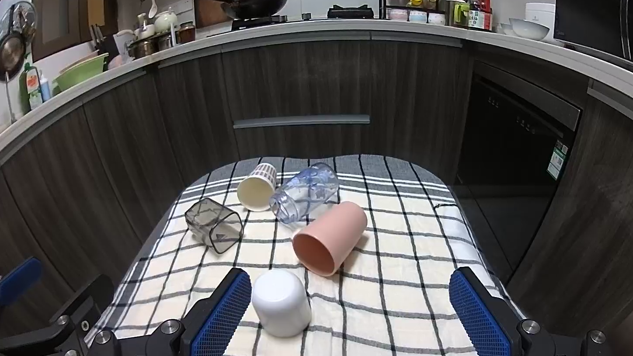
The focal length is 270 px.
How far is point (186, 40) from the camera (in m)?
1.151
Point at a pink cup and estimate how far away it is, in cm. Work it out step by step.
Position in the image: (346, 226)
Edge pixels: (305, 265), (356, 204)
Size in the image = √((356 - 305)² + (265 - 204)²) = 80 px
True size ≈ 11.7 cm
Distance from the camera = focal length × true size / size in the image = 270 × 11.7 / 80 = 39.5 cm
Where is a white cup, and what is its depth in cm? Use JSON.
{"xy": [254, 191], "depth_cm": 47.2}
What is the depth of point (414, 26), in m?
0.808
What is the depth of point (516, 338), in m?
0.062
